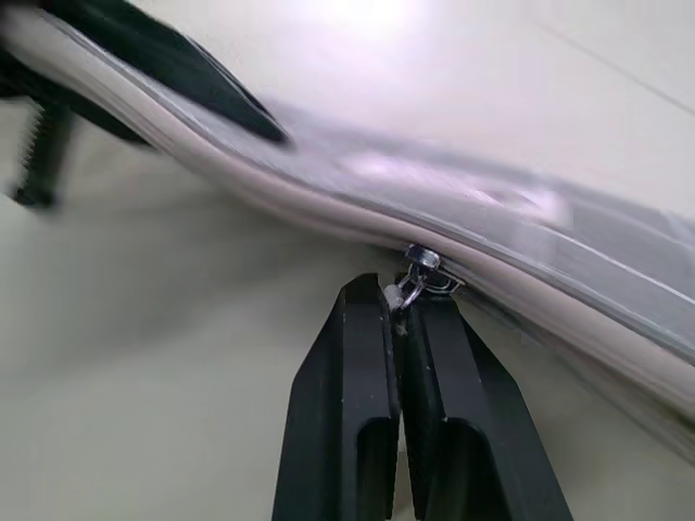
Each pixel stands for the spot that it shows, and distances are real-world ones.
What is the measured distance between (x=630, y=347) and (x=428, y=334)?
0.029 m

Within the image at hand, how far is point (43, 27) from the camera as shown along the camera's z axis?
3.62 inches

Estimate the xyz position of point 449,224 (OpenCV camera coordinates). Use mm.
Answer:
(21, -7, 86)

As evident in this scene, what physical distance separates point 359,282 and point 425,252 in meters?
0.013

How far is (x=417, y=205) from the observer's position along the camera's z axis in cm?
8.6

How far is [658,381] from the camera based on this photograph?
65mm

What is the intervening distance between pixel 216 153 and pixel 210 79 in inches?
1.07

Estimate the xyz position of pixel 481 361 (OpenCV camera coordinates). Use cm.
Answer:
(2.1, 1.6, 6.6)

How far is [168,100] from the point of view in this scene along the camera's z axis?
88mm

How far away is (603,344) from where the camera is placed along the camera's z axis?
65mm

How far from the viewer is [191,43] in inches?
3.91

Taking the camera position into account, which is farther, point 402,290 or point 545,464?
point 402,290

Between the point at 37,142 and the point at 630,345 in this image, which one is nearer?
the point at 630,345

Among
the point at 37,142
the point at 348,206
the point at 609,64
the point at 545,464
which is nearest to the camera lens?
the point at 545,464

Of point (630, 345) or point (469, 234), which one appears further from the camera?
point (469, 234)

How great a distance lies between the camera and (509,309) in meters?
0.079

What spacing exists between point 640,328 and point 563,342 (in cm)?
1.2

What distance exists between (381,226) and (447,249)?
1.3 centimetres

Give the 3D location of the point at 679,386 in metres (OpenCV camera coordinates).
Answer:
(0.051, 0.019, 0.065)

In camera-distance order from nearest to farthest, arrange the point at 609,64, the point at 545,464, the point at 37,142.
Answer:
the point at 545,464 → the point at 37,142 → the point at 609,64

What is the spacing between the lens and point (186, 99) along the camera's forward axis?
91 millimetres

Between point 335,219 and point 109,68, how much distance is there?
2.33 inches

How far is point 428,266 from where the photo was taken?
0.078 meters
